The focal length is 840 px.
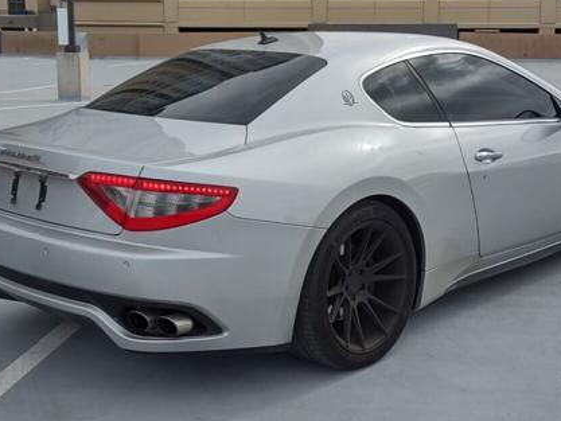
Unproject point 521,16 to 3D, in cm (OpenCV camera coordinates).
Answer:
(1315, -1058, 4547)

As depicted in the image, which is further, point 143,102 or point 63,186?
point 143,102

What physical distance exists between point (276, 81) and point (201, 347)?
4.34 feet

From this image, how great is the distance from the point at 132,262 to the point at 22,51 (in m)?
34.3

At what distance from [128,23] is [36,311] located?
151 ft

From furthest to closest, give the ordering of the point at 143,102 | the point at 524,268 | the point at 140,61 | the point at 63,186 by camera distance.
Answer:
the point at 140,61
the point at 524,268
the point at 143,102
the point at 63,186

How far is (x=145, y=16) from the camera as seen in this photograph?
1907 inches

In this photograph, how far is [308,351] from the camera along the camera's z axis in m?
3.64

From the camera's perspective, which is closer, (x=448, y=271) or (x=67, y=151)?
(x=67, y=151)

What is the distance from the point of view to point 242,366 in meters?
3.94

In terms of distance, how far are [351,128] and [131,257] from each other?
1218 millimetres

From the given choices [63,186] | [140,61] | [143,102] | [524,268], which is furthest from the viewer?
[140,61]

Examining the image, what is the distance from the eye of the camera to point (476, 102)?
4520mm

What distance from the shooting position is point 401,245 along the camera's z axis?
3.88 meters

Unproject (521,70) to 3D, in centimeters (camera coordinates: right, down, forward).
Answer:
(142, -82, 492)

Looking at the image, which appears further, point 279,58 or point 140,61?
point 140,61

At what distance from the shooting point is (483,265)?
14.7 ft

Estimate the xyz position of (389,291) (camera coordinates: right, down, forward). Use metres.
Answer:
(0.51, 0.38, 3.92)

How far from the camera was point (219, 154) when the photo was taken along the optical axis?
343 centimetres

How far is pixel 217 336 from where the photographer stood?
338 centimetres

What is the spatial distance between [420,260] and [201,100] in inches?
51.0

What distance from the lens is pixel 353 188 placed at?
362cm

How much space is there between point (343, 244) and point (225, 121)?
75cm
